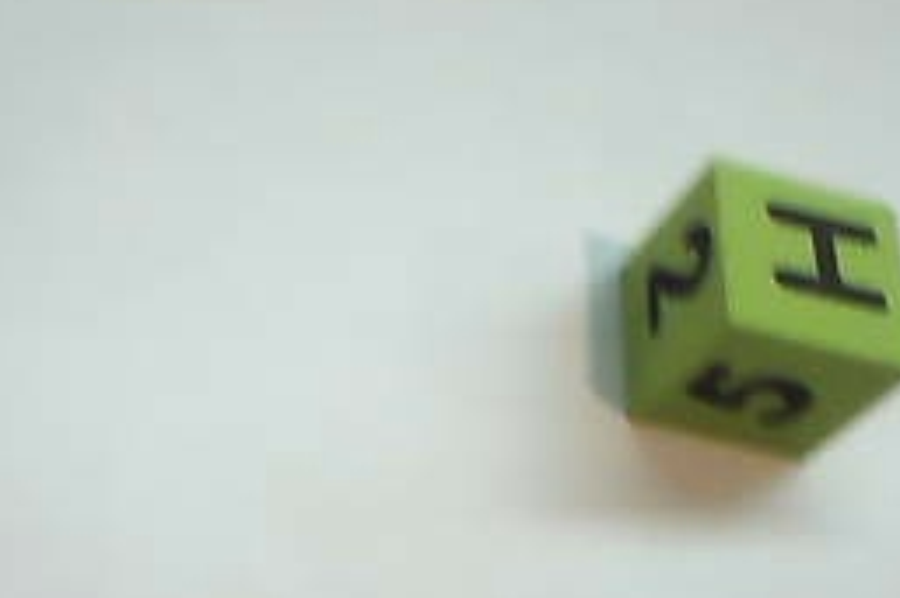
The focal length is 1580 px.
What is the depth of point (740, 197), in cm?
38.3
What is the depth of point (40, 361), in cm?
35.2
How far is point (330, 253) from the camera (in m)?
0.40
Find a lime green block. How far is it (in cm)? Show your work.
Pixel: (768, 309)
Edges: (742, 443), (805, 182)
Span in the image = sqrt((805 - 742)**2 + (443 - 182)**2) = 268 px
Physical span ~ 6.7 cm
Distance from the camera = focal length * physical span / span in the image = 1580 * 6.7 / 268 = 39.5 cm
